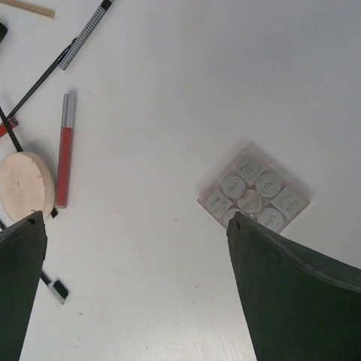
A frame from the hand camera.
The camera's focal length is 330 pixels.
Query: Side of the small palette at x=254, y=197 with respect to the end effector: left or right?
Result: right
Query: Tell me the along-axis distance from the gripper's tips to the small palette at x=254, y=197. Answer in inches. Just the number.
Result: 3.2
